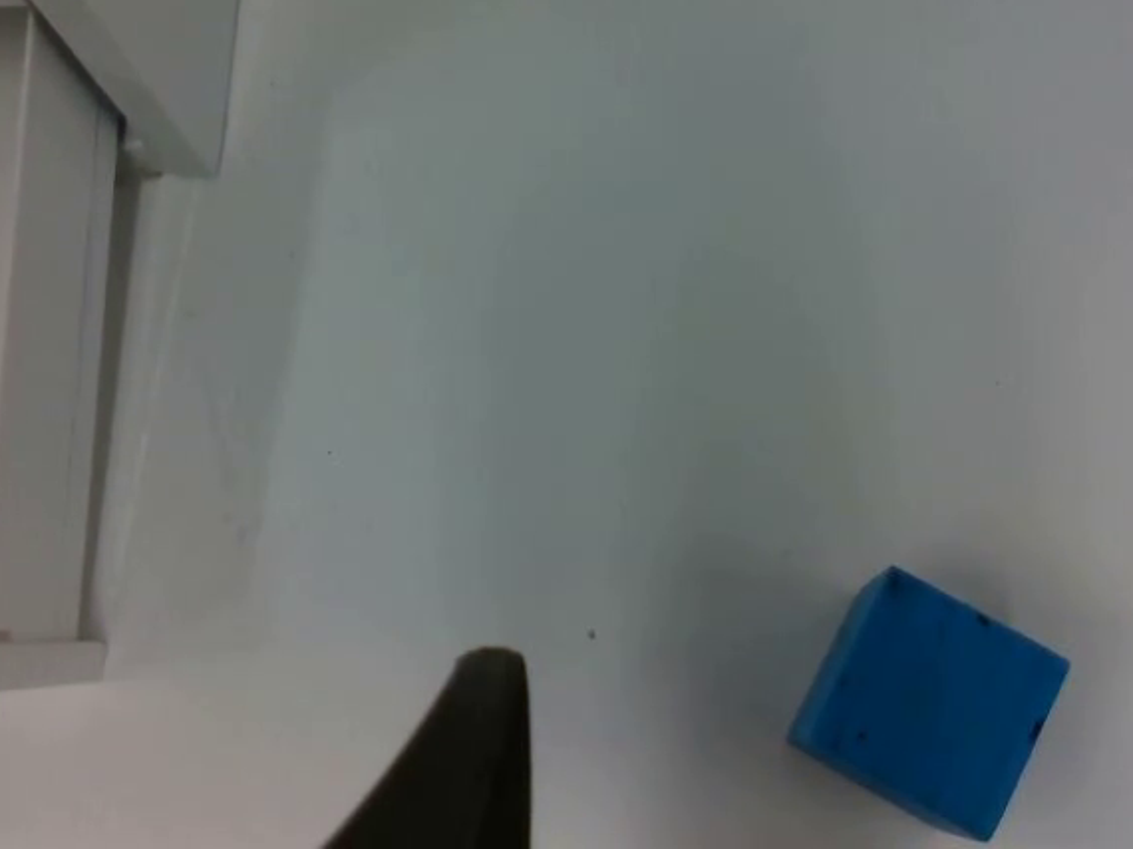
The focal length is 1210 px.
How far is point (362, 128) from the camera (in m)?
0.419
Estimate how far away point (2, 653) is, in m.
0.327
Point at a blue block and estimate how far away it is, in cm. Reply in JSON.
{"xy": [929, 726], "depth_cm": 29.9}
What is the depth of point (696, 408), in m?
0.382
